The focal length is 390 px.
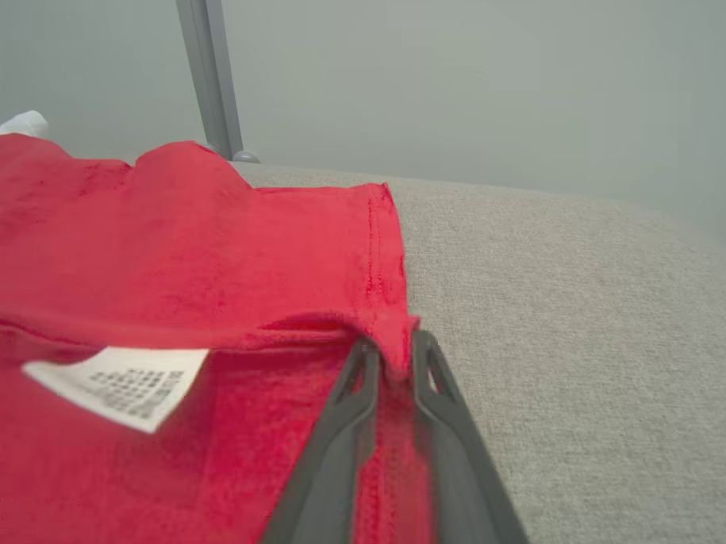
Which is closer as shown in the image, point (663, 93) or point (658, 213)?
point (658, 213)

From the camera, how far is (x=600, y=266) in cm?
21.7

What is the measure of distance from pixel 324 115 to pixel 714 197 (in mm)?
595

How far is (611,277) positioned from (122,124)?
2.148 ft

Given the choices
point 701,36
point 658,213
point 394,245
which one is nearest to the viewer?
point 394,245

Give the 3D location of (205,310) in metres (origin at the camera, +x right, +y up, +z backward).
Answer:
(-0.059, -0.015, -0.150)

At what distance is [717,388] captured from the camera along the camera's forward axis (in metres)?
0.152

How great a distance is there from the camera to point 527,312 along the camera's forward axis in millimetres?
179

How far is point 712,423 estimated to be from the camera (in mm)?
137

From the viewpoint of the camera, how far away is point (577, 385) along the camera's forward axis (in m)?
0.147

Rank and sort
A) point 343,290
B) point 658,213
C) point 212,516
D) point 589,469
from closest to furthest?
point 212,516 → point 589,469 → point 343,290 → point 658,213

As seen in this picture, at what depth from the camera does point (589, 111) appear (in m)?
0.514

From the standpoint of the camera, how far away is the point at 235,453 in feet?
0.367

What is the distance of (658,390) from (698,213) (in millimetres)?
608

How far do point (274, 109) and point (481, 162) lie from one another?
0.973ft

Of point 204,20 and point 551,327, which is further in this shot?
point 204,20

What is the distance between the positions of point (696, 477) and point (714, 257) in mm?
194

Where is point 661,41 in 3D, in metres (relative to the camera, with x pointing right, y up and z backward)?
(0.356, 0.277, -0.457)

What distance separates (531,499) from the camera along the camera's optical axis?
11.1 centimetres

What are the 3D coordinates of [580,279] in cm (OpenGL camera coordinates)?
(11.8, -0.4, -20.5)

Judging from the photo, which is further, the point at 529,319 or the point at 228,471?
the point at 529,319

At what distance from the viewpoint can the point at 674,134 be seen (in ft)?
1.696
